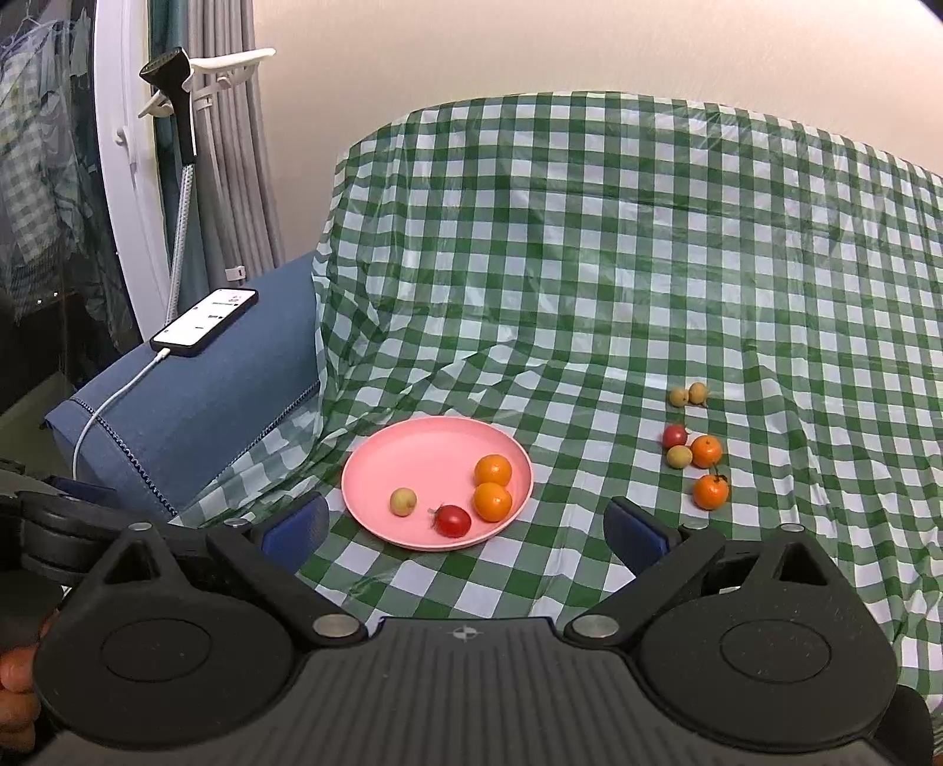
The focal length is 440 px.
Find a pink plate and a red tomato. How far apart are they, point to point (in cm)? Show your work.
Pink plate: pixel (413, 460), depth ≈ 49.1 cm
Red tomato: pixel (452, 520), depth ≈ 39.1 cm
Difference across the image ≈ 6.2 cm
Depth difference = 49.1 − 39.1 = 10.0 cm
Total distance = √(difference across the image² + depth difference²) = √(6.2² + 10.0²) = 11.8 cm
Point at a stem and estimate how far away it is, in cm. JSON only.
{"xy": [722, 478], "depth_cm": 40.3}
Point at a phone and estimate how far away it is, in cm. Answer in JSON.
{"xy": [205, 322], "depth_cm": 45.4}
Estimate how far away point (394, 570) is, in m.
0.37
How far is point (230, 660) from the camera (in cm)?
4.4
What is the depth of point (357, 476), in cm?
45.4
